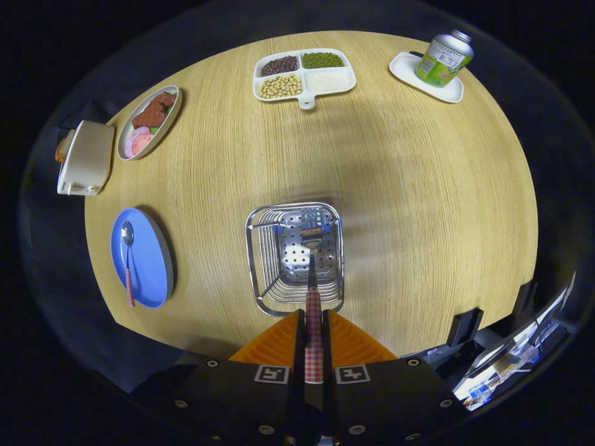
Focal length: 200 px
### Which of these is closer to the viewer: pixel 199,332 or the round wooden table at 421,204?
The round wooden table at 421,204

### Check whether the distance from the camera to the blue plate at 152,259 is below 120 mm. Reply YES or NO.
NO

### What is the depth value of pixel 229,349?
297 mm

### Between pixel 144,199 and pixel 225,100, which is at greater depth?
Pixel 144,199

### what depth is pixel 162,129 at
265 mm

### What's the 3D distance the round wooden table at 421,204 to pixel 199,332?
456 mm

### Do you think pixel 209,267 or pixel 403,149 is closer to the camera?
Pixel 403,149

